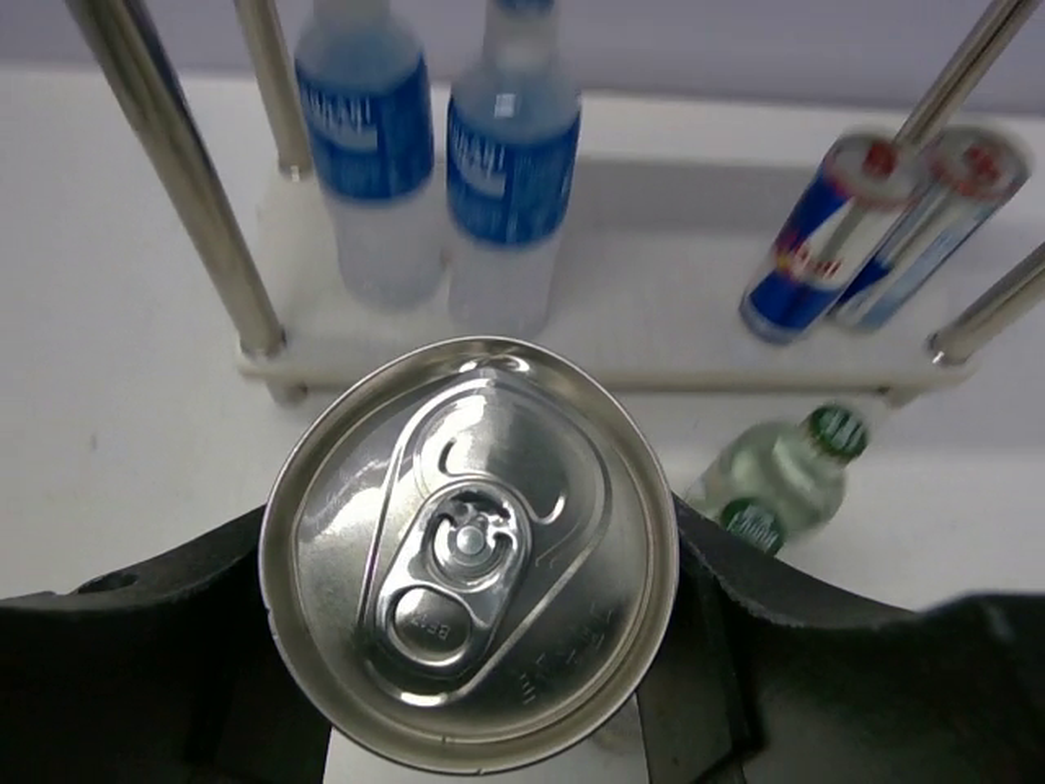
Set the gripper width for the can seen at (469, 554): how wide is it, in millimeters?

58 mm

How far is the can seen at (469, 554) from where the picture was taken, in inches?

3 in

